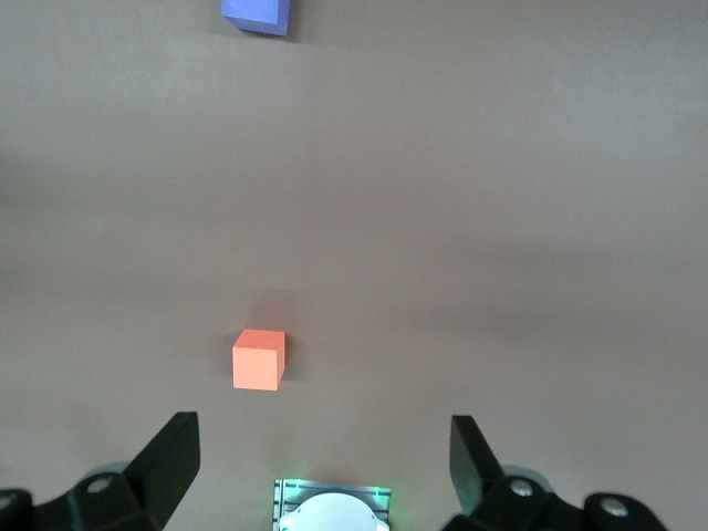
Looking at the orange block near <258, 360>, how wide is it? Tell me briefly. Maybe 0.074 m.
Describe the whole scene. The camera looks at a plain greyish surface with an orange block and a blue block on it. Two black gripper fingers reach in from the lower corners, and between them at the bottom edge is a rounded white object in front of something with greenish highlights.
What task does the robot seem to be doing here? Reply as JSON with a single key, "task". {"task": "handling small coloured blocks on a flat surface, perhaps picking up or moving one"}
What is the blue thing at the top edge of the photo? It is a blue block, partly cut off by the edge of the photo.
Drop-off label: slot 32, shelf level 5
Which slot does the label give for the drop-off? The label gives slot 32.
